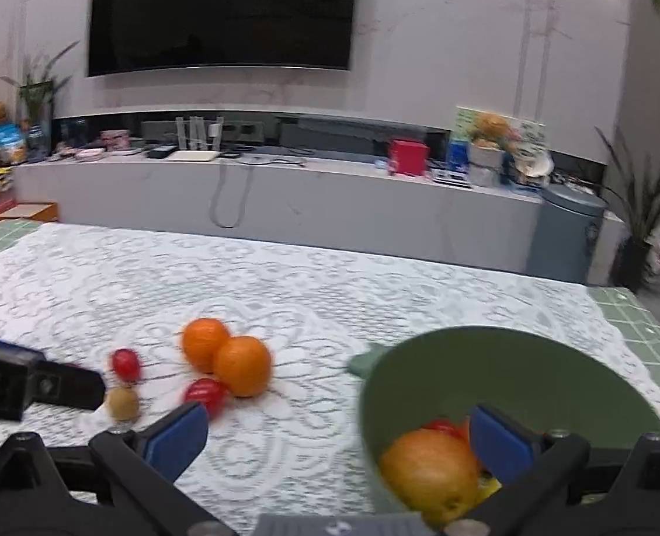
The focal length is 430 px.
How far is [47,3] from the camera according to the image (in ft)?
5.286

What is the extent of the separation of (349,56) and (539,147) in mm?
868

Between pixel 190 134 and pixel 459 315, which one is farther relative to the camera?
pixel 190 134

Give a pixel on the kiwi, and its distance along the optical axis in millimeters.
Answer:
[123,403], 287 millimeters

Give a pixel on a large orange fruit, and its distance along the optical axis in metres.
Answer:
[431, 470], 0.205 metres

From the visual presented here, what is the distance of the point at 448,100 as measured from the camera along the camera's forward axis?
1701 mm

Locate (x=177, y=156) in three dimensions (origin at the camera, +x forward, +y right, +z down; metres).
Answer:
(1.731, -0.637, -0.477)

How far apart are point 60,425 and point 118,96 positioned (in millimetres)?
1996

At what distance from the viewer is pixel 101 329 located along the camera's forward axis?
15.80 inches

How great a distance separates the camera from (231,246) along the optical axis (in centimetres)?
62.0

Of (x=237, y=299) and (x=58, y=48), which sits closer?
(x=237, y=299)

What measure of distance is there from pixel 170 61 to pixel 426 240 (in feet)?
4.342

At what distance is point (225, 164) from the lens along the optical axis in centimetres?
164.7

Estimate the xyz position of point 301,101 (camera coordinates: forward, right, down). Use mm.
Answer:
(1770, -122, -710)

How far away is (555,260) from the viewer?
1.421 m

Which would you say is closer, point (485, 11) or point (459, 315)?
point (459, 315)

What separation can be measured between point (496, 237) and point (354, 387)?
4.712ft

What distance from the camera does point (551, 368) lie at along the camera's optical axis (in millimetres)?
285

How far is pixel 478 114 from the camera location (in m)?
1.680
